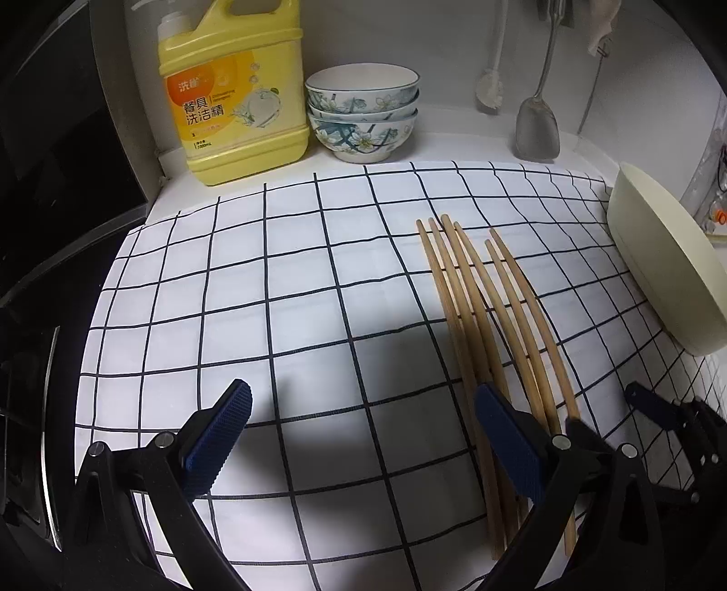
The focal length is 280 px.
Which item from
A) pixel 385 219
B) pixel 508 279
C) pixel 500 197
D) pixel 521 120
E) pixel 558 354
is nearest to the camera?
pixel 558 354

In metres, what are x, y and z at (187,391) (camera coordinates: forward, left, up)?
(0.135, 0.104, -0.052)

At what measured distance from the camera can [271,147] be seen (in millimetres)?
244

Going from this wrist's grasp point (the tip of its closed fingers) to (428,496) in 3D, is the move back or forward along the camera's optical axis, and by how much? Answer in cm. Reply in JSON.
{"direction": "back", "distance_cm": 2.1}

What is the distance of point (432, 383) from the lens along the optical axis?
14.4cm

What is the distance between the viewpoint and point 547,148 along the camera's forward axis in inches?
11.61

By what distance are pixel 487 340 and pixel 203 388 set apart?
172mm

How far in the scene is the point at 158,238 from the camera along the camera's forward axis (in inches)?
7.91

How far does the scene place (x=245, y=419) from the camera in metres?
0.10

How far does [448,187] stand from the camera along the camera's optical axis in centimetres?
23.9

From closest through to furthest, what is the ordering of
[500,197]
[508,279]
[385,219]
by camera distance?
1. [508,279]
2. [385,219]
3. [500,197]

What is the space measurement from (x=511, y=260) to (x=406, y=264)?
0.09 meters

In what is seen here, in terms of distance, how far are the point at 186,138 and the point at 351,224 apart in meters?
0.20

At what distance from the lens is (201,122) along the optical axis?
0.19 m

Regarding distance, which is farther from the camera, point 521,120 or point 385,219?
point 521,120

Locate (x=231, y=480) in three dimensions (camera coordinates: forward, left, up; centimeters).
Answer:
(11.1, 6.8, -9.1)

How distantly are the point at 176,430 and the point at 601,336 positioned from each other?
0.30 meters

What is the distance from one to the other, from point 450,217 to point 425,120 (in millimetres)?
212

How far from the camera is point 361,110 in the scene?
20.6cm

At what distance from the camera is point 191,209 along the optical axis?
0.22m

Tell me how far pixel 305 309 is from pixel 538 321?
15.8cm

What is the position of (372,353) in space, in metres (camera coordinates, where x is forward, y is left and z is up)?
(0.155, -0.005, -0.027)

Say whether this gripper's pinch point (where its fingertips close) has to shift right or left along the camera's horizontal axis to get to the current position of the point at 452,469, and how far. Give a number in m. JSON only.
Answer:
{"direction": "right", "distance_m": 0.045}

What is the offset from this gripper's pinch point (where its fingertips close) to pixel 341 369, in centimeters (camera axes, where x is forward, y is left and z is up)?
(1.8, 1.1, -0.1)

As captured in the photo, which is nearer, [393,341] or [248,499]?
[248,499]

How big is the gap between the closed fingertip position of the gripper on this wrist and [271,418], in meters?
0.05

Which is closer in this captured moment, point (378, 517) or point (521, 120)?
point (378, 517)
